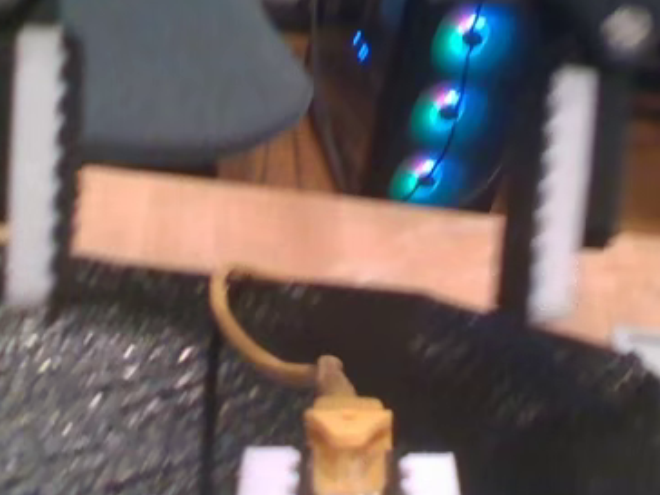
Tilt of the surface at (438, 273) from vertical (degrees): 90 degrees
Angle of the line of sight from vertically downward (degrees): 52 degrees
